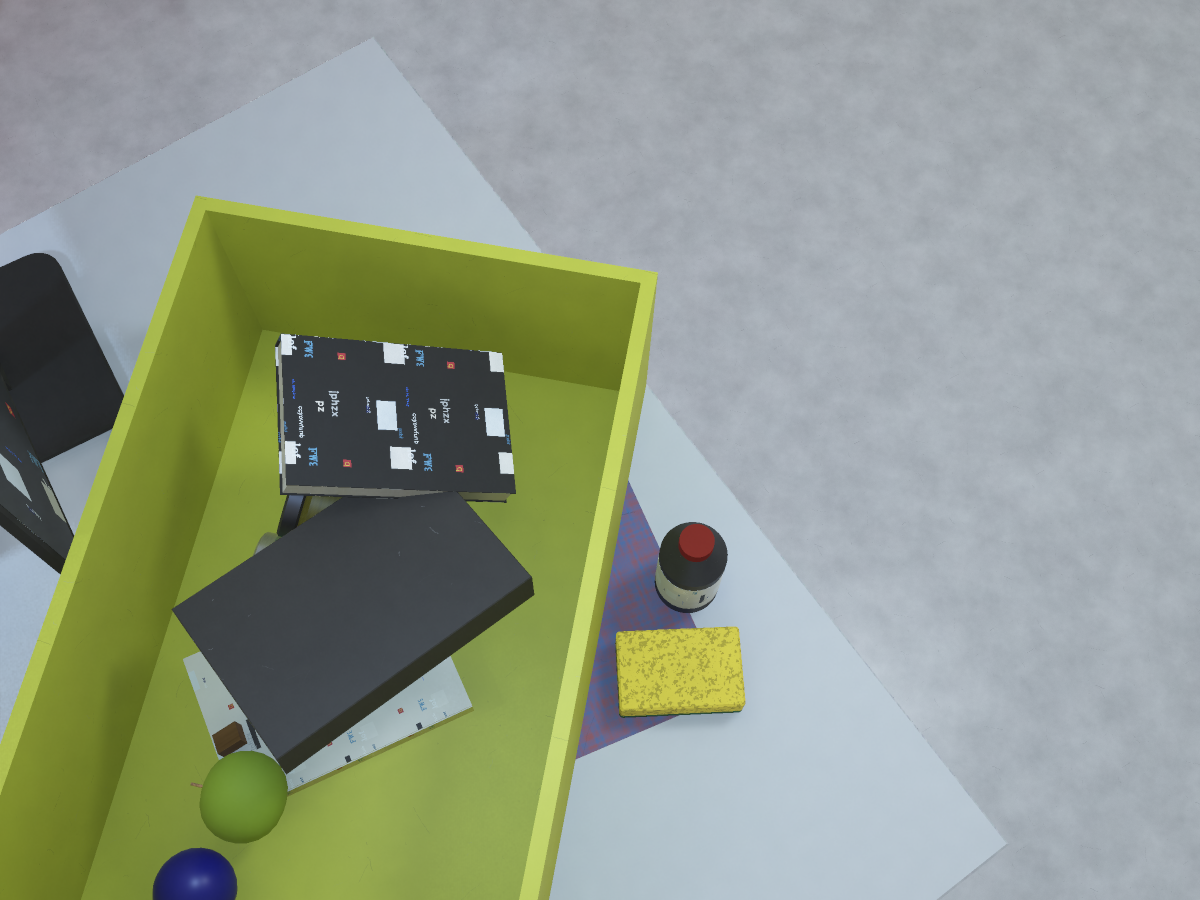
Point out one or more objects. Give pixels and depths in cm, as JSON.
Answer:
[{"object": "book", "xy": [391, 420], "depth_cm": 108.0}, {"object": "block", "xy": [229, 739], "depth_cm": 113.1}]

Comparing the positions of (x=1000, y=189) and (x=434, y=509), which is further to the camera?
(x=1000, y=189)

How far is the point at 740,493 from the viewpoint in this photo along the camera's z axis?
79.03 inches

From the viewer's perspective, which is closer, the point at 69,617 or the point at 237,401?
the point at 69,617

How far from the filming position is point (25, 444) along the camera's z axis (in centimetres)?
114.8

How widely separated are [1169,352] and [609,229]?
92.0cm

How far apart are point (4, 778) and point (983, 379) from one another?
5.180 ft

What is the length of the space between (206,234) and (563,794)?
0.558 metres

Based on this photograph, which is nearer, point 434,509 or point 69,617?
point 69,617

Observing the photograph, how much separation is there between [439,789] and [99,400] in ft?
1.656

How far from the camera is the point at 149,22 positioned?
233.4 cm

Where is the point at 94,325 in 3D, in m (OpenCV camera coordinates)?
(-0.507, -0.125, 1.325)

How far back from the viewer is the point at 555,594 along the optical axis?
1.221 metres

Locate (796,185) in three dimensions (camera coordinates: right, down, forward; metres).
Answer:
(0.330, -0.444, 2.221)

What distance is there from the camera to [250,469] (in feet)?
4.149

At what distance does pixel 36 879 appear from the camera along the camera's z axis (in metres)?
1.019

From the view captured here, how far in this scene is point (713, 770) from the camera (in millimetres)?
1164

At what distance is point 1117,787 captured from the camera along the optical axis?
72.68 inches
